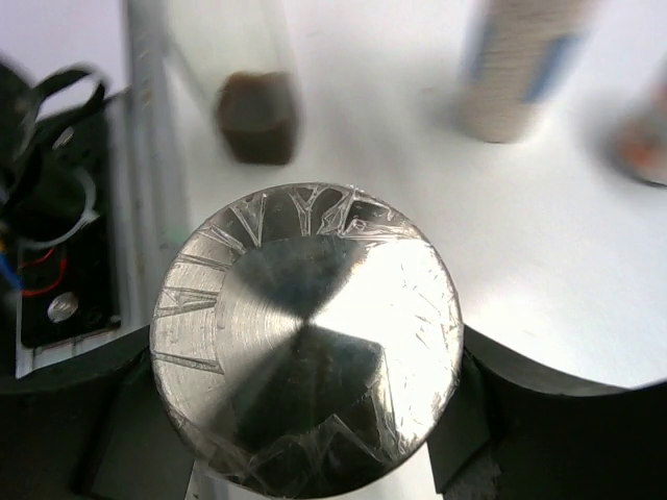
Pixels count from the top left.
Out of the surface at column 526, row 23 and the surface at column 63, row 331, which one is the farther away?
surface at column 63, row 331
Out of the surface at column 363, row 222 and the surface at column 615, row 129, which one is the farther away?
surface at column 615, row 129
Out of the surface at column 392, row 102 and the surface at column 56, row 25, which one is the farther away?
surface at column 56, row 25
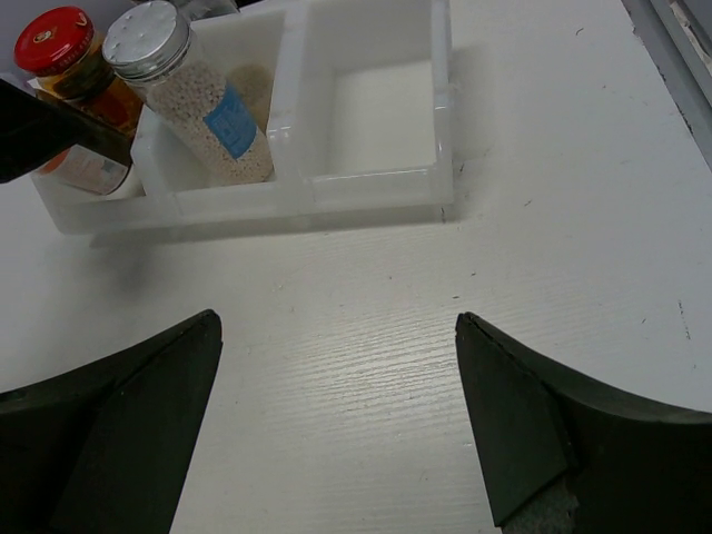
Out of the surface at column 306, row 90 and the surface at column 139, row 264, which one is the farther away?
surface at column 139, row 264
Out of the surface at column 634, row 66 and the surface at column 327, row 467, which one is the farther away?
surface at column 634, row 66
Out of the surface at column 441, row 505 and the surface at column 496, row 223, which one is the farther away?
surface at column 496, row 223
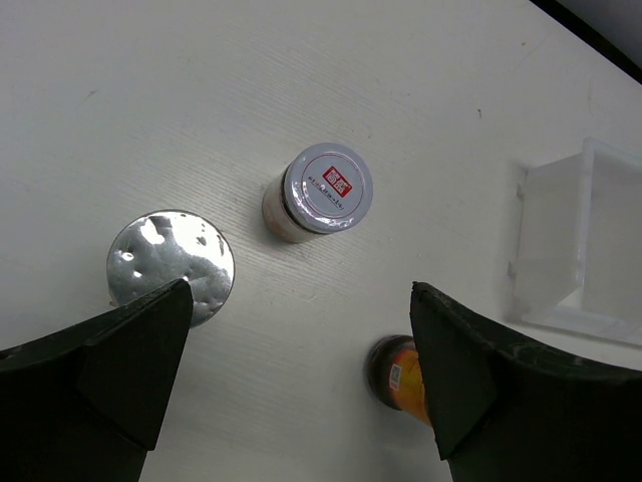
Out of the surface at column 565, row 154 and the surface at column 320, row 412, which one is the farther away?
surface at column 565, row 154
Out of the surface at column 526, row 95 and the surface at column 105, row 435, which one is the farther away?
surface at column 526, row 95
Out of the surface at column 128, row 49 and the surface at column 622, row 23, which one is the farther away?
surface at column 622, row 23
